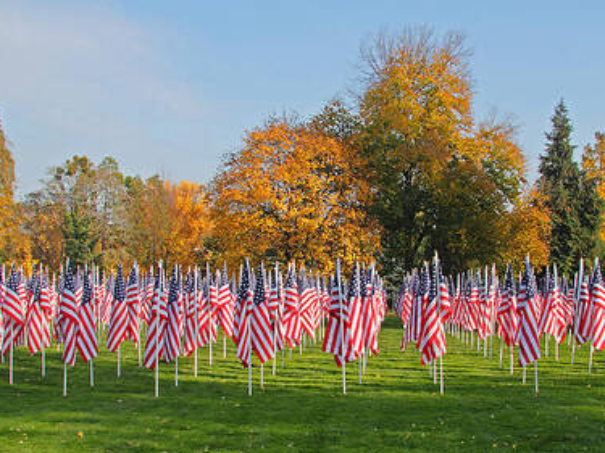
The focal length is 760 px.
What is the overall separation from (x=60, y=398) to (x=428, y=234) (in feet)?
113

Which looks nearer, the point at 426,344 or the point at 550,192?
the point at 426,344

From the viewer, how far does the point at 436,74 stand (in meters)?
49.0

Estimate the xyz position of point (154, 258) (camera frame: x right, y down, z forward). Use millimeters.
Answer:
(-13057, 2844, 67470)

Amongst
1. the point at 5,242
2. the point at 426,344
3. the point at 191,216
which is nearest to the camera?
the point at 426,344

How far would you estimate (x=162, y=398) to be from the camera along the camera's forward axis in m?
18.5

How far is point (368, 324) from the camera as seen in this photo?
20.0 m

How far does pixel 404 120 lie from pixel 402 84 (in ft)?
8.22

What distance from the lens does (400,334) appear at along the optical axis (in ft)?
129

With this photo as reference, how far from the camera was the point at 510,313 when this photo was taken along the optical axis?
22.4 m

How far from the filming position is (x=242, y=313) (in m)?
19.7

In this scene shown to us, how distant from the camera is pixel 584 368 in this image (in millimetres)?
23255

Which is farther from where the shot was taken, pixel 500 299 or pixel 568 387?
pixel 500 299

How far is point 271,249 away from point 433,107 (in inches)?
584

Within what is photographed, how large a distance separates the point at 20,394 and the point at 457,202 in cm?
3328

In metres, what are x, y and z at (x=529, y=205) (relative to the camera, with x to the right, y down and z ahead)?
(14.96, -1.38, 49.05)

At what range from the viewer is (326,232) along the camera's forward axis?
41922 mm

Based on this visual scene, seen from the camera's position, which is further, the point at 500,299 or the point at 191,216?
the point at 191,216

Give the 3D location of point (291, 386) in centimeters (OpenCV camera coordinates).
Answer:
(-29, 430, 2040)

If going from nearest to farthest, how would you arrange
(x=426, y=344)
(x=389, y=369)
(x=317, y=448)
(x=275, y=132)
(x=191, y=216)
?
1. (x=317, y=448)
2. (x=426, y=344)
3. (x=389, y=369)
4. (x=275, y=132)
5. (x=191, y=216)

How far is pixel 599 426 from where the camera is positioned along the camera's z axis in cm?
1413

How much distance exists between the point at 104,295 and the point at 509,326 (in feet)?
71.9

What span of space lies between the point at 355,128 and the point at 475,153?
8257 mm
